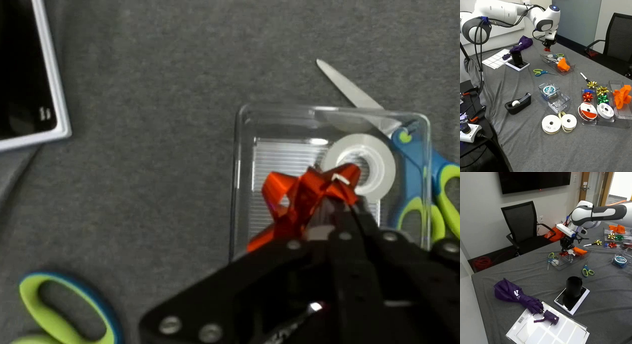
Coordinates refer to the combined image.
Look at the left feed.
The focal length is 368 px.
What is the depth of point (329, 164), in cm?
27.5
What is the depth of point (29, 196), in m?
0.265
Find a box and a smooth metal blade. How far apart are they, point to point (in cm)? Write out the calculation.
Box: at (6, 84), depth: about 25.4 cm
Smooth metal blade: at (348, 87), depth: about 29.6 cm
Difference in the image plane: about 24.3 cm
Depth difference = 29.6 - 25.4 = 4.2 cm
Distance = sqrt(difference in the image plane^2 + depth difference^2) = sqrt(24.3^2 + 4.2^2) = 24.7 cm
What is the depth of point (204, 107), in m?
0.283
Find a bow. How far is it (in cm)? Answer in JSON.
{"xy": [308, 192], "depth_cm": 17.0}
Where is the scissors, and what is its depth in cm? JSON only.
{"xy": [438, 167], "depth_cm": 29.0}
